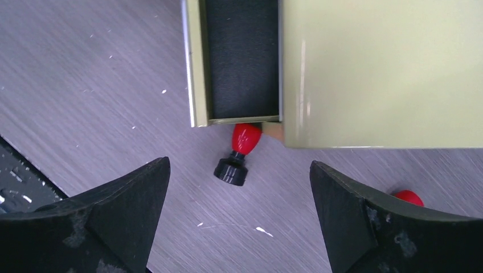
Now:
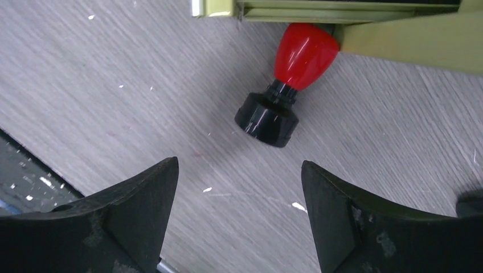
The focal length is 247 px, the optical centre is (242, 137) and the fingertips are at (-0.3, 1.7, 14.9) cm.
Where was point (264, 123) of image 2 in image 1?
[230, 173]
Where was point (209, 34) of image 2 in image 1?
[196, 130]
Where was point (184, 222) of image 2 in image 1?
[184, 251]
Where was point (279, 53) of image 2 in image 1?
[233, 137]
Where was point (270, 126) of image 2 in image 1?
[233, 175]
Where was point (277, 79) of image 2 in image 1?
[233, 150]
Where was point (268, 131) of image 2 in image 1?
[232, 178]
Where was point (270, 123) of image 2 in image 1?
[232, 173]
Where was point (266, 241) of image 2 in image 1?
[243, 260]
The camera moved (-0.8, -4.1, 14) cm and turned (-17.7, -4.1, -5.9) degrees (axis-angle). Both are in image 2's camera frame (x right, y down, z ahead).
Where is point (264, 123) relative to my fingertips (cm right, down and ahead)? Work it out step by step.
In image 1: (230, 173)
Lens distortion: small
Corrected for the turn = (230, 173) rotated by (17.7, 4.1, 5.9) degrees = (248, 96)
Shift in y = 96 − 123 = -27 px
Pixels from centre = 96 − 137 = -41 px
Depth = (focal length × move down − pixels from centre × move ahead) ÷ shift = (247 × (-4.1) − (-41) × 14) ÷ (-27) = (-1012.7 − (-574)) ÷ (-27) = -438.7 ÷ (-27) = 16.2 cm
Right of the camera = (x − centre x) × depth ÷ focal length = (264 − 242) × 16.2 ÷ 247 = 1.4 cm
Down from the camera = (y − centre y) × depth ÷ focal length = (123 − 137) × 16.2 ÷ 247 = -0.9 cm
From the fingertips = (right, down, depth) − fingertips = (1.4, -0.9, 16.2) − (-0.3, 1.7, 14.9) = (1.7, -2.6, 1.3) cm
Is that point where the fingertips would close? no
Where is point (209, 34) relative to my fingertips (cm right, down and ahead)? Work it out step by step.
In image 1: (196, 130)
Lens distortion: small, but the shift is too small to rely on once the turn is undone
Estimated depth ≈ 17.2 cm
Right of the camera = (x − centre x) × depth ÷ focal length = (209 − 242) × 17.2 ÷ 247 = -2.3 cm
Down from the camera = (y − centre y) × depth ÷ focal length = (34 − 137) × 17.2 ÷ 247 = -7.2 cm
From the fingertips = (right, down, depth) − fingertips = (-2.3, -7.2, 17.2) − (-0.3, 1.7, 14.9) = (-2.0, -8.9, 2.3) cm
Is that point where the fingertips would close? no
